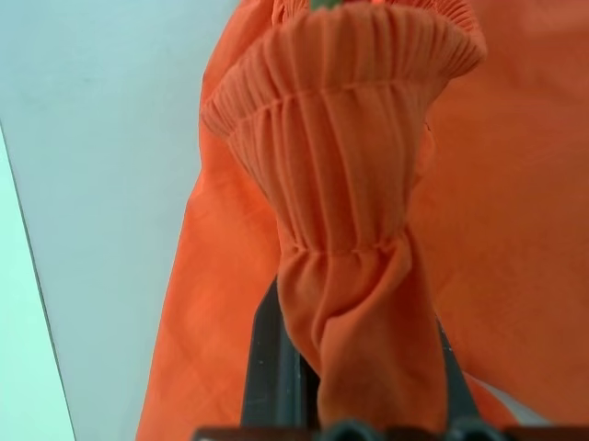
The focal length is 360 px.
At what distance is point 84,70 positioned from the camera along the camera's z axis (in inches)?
9.81

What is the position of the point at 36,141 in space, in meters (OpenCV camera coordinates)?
(-0.180, -0.056, 0.251)

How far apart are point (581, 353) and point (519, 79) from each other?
115 millimetres

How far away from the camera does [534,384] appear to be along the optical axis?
13.4 centimetres

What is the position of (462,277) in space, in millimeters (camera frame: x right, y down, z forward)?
(69, 23, 145)

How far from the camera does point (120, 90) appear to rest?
23.8 centimetres

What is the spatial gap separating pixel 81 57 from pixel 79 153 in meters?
0.07

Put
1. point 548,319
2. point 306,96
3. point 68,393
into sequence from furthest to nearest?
point 68,393, point 548,319, point 306,96

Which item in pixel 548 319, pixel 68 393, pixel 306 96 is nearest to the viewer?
pixel 306 96

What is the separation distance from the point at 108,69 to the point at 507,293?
27.0cm

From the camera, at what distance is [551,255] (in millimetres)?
142

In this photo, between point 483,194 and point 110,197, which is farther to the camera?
point 110,197

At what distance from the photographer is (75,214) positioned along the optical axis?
0.23m

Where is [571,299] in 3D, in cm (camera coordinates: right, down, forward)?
(10.8, 3.0, 13.7)

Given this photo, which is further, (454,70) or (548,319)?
(548,319)

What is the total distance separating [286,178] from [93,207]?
0.21 meters

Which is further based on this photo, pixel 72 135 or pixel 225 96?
pixel 72 135

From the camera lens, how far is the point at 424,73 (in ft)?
0.20

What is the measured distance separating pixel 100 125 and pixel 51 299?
0.12m

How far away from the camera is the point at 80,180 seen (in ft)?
0.78

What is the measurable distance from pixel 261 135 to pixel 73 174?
22.8 centimetres

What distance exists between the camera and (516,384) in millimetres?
136

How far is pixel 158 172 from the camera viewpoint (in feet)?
0.72
